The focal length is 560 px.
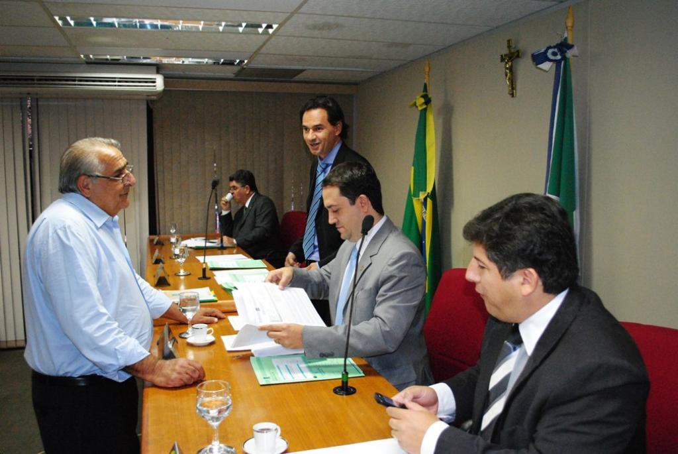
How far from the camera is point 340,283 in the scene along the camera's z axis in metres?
2.36

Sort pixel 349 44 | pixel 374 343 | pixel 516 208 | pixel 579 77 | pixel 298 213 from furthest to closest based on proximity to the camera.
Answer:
pixel 298 213 → pixel 349 44 → pixel 579 77 → pixel 374 343 → pixel 516 208

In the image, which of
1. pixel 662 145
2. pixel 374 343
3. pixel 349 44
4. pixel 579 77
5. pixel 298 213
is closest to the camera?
pixel 374 343

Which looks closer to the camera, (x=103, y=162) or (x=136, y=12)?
(x=103, y=162)

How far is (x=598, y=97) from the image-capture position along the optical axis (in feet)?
9.43

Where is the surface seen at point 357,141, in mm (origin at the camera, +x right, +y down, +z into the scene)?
(205, -961, 6285)

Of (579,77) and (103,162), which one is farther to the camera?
(579,77)

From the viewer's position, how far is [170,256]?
14.8 ft

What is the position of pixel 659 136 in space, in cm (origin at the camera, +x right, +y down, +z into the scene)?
(145, -41, 253)

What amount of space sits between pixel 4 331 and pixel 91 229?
414cm

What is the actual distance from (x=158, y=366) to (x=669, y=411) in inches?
56.9

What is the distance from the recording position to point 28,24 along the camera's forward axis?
11.0 ft

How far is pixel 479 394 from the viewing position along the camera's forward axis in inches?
57.3

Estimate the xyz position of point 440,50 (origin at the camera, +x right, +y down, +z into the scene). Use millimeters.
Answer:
(768, -1336, 4219)

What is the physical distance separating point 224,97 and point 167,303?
4.02m

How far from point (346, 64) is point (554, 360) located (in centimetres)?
407

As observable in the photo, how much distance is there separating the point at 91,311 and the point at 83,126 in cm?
424

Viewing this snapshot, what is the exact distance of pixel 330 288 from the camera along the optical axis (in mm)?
2488

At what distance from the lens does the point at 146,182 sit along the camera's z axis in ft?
18.7

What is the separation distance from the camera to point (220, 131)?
605cm

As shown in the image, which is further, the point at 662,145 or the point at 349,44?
the point at 349,44

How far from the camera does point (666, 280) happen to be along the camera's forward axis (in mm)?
2514

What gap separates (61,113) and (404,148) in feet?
10.9
